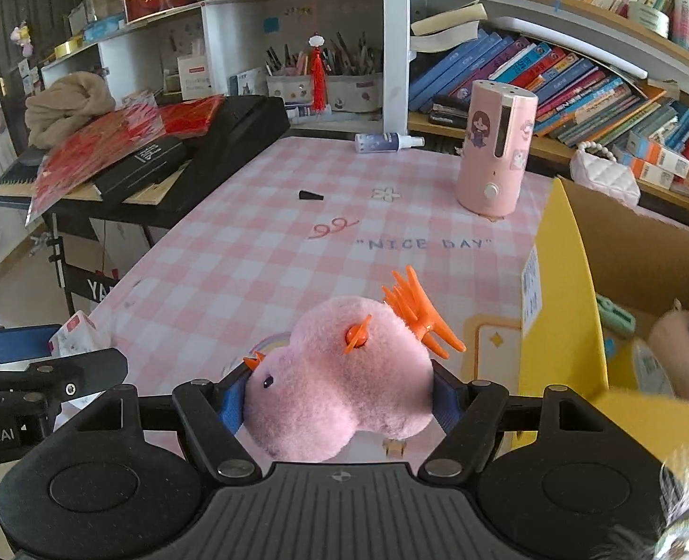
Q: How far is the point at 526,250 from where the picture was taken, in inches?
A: 14.8 in.
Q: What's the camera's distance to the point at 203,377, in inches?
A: 10.2 in.
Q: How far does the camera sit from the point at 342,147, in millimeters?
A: 590 mm.
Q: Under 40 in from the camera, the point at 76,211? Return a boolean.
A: True
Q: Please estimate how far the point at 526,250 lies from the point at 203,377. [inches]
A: 14.4 in.
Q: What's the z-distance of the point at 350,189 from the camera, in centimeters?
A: 47.4 cm.
